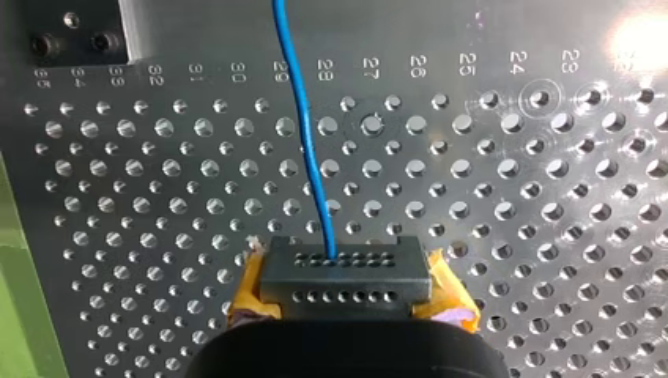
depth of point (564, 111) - 0.20 metres
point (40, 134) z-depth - 0.24 metres
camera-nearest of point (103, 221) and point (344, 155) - Point (344, 155)
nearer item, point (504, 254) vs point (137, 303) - Point (504, 254)
